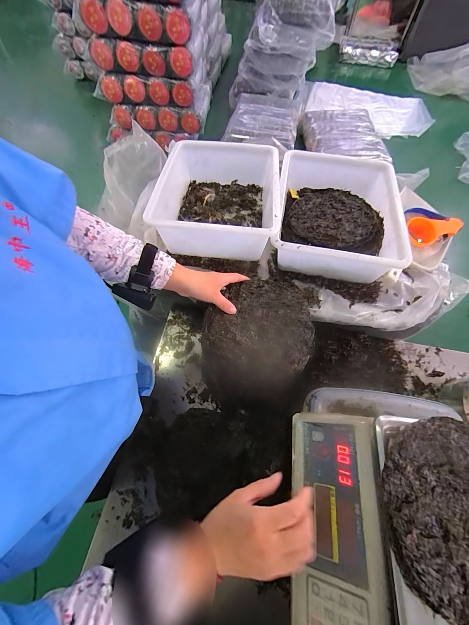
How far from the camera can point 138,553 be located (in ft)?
1.631

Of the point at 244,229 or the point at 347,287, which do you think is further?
the point at 347,287

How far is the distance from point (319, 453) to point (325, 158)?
71.3cm

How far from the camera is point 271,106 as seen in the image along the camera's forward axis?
220.0 centimetres

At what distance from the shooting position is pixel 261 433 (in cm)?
56.5

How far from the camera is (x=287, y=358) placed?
45.1 centimetres

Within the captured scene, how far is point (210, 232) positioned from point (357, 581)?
0.575 metres

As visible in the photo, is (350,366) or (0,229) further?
(350,366)

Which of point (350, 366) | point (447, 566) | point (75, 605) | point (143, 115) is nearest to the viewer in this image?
point (75, 605)

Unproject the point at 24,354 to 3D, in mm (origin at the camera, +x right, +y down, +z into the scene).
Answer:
(-175, 35, 210)

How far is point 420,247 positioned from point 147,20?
213.9 centimetres

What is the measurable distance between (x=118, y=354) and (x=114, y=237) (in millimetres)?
176

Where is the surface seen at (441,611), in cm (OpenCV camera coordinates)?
(20.9, 30.1, 25.4)

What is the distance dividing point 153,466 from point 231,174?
796 mm

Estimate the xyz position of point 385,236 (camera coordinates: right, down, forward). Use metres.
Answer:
(0.358, -0.179, 0.598)

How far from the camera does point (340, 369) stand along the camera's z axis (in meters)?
0.643

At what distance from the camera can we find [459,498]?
0.295 m

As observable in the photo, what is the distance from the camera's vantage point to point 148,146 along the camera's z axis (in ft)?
3.541

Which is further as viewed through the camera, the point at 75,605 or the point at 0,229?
the point at 75,605

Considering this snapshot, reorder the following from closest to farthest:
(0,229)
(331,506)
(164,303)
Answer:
(0,229), (331,506), (164,303)

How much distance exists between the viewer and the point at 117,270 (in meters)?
0.391

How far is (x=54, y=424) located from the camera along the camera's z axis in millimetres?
215

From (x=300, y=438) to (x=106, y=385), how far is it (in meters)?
0.318
